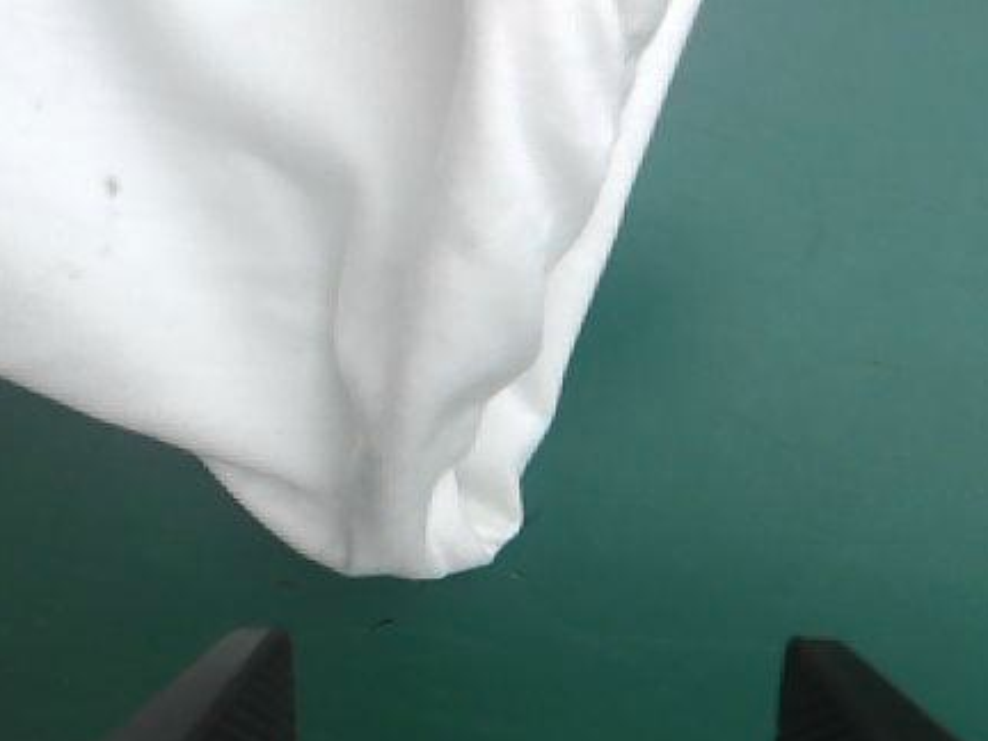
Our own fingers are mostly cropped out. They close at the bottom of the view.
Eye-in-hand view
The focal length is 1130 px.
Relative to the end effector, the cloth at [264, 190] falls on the left.
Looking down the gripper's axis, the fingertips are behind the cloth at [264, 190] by 82 mm.
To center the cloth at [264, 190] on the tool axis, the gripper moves 44 mm to the left and 43 mm up.
